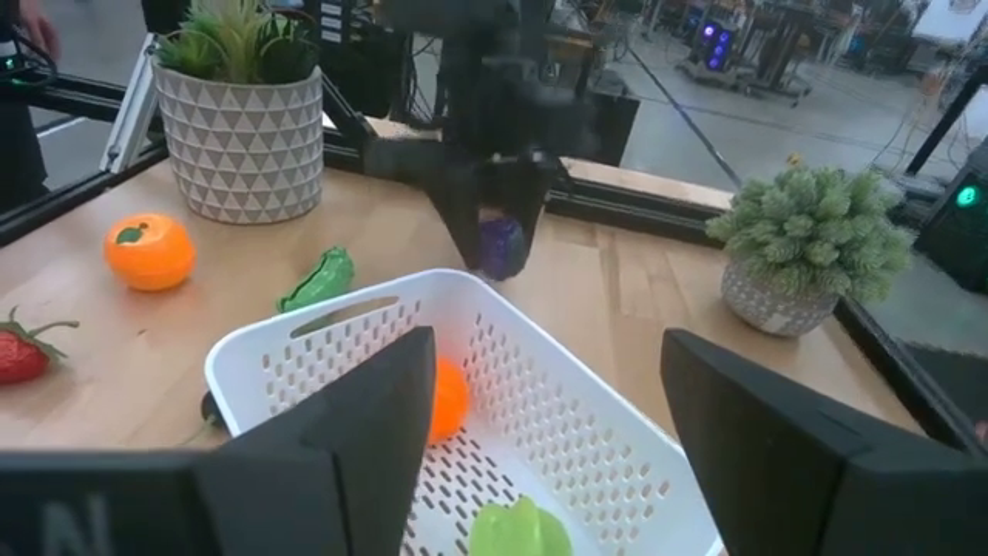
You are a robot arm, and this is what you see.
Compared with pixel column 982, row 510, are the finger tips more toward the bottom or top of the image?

The finger tips are closer to the top edge than pixel column 982, row 510.

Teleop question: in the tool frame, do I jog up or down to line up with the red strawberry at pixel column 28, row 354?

In the gripper frame, the vertical direction toward the red strawberry at pixel column 28, row 354 is down.

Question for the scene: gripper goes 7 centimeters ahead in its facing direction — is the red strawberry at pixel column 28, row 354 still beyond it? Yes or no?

Yes

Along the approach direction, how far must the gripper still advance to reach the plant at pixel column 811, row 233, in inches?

To be level with the plant at pixel column 811, row 233, the gripper must still advance 11.2 inches.

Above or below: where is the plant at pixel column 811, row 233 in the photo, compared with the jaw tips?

In the photo, the plant at pixel column 811, row 233 is above the jaw tips.

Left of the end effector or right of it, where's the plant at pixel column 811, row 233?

To reach the plant at pixel column 811, row 233, the hand has to go right.

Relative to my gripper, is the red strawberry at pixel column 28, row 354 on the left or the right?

In this image, the red strawberry at pixel column 28, row 354 sits on the gripper's left.

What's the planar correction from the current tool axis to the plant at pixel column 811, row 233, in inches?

The alignment correction needed for the plant at pixel column 811, row 233 in the gripper's own frame is 9.5 inches right and 2.1 inches down.

